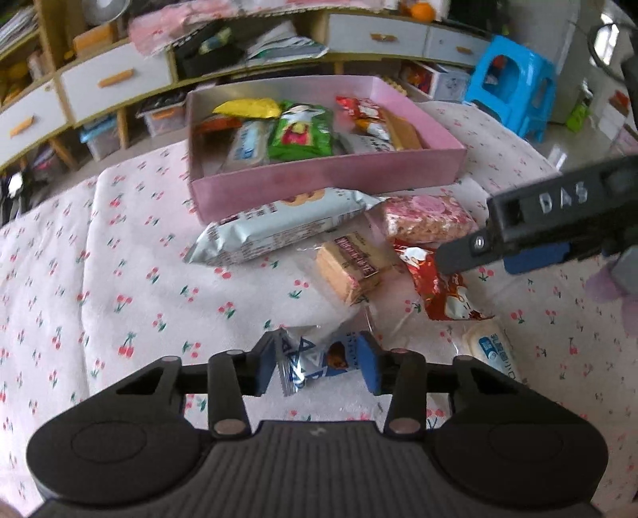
Does the pink box @ (327, 175) lie beyond 100 mm of the camera? Return a boolean.
True
how far between the cherry-print cloth @ (120, 279) and the wrapped brown biscuit @ (351, 267)
169 mm.
Tell me how far into the scene the small blue-and-white wrapper @ (319, 361) sits, measured from the camera.
140 mm.
What is the distance between the pale packet @ (493, 351) and the pink box @ (327, 175), measured point to point?
170 mm.
Of the pink rice bar @ (429, 217) and the pale packet @ (493, 351), which is a longer way from the camera?
The pink rice bar.
Is the wrapped brown biscuit @ (351, 267) in excess of 100 mm from the lens? Return a boolean.
True
i need the depth for the long silver packet @ (279, 227)
187 mm.
How far would I have to move to get from the pink rice bar @ (429, 217) to the small blue-and-white wrapper @ (319, 361) in a straight line?
136 mm.
